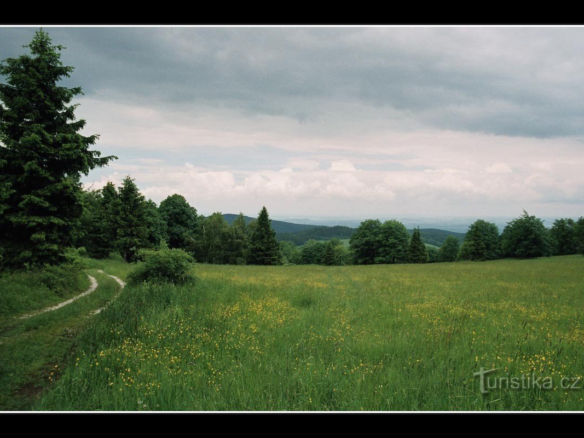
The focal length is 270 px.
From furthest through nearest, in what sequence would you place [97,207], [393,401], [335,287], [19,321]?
[97,207] → [335,287] → [19,321] → [393,401]

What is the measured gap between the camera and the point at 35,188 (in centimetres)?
859

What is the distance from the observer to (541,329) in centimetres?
720

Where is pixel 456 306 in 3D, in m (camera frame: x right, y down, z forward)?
(6.25, 3.32, 10.23)

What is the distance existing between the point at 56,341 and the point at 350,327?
7.04 metres

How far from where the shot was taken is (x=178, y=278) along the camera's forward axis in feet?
42.2

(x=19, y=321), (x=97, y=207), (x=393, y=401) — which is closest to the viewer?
(x=393, y=401)

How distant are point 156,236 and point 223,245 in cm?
2167

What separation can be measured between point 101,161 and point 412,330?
11553 millimetres

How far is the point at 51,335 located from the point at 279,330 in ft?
17.5

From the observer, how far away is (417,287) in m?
16.0

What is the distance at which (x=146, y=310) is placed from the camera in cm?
812

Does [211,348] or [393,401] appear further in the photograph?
[211,348]

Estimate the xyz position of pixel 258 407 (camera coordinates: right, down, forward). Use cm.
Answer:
(-50, 280, 403)

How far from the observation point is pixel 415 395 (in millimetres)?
4214

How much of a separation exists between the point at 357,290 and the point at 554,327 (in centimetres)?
868

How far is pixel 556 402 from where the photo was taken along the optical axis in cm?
412

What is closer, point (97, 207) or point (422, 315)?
point (422, 315)

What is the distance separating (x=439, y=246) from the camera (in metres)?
71.5

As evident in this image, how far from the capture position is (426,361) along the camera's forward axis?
17.1ft

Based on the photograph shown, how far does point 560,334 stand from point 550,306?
441 cm

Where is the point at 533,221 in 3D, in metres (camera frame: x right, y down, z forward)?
(37.79, 0.42, 42.05)

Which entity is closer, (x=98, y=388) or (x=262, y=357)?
(x=98, y=388)
